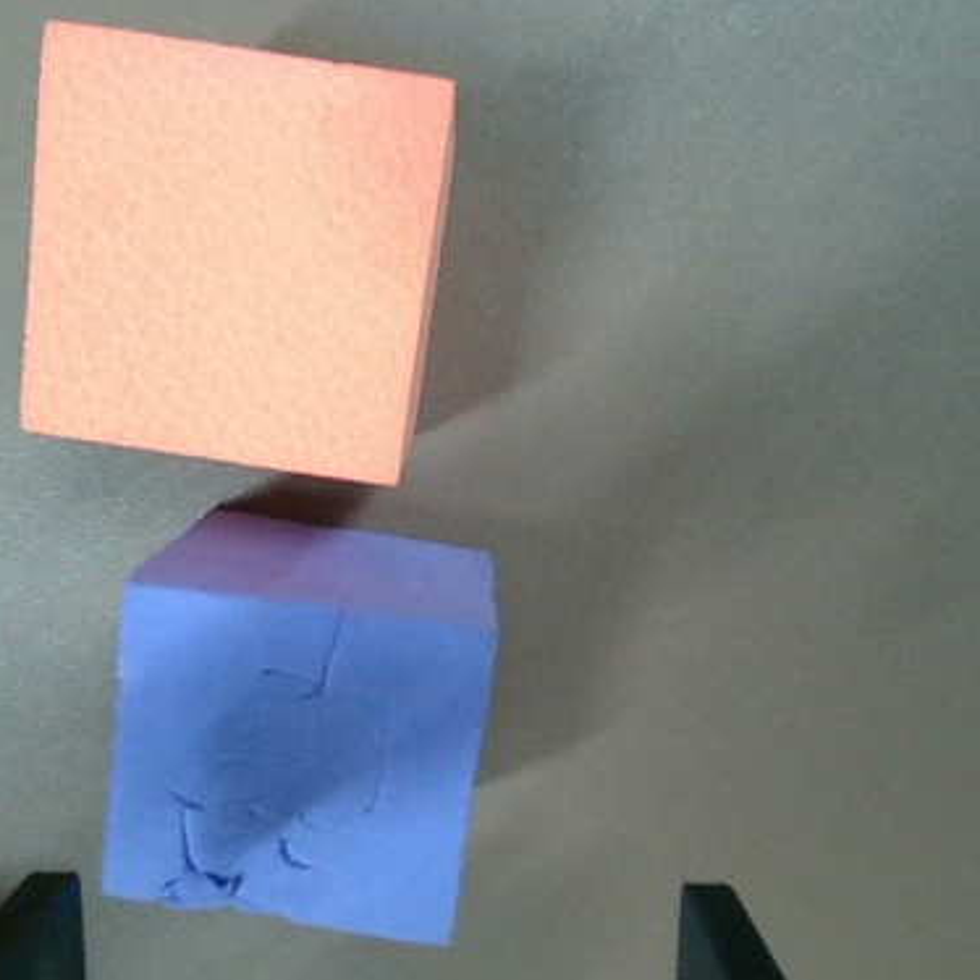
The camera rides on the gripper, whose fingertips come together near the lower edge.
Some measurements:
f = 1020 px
Compared with the fingertips, the orange block @ <237, 226> sits off to the side by 2.1 cm left.
Along the gripper's pointing direction, the purple block @ <307, 669> lies ahead of the fingertips by 0.6 cm.
To bring the jaws onto the purple block @ <307, 669> vertically in the wrist view, the gripper should travel 4.2 cm up.
The lateral offset of the purple block @ <307, 669> from the gripper fingertips is 1.2 cm left.
Relative to where the jaws point in the wrist view, the orange block @ <237, 226> is 11.1 cm up.
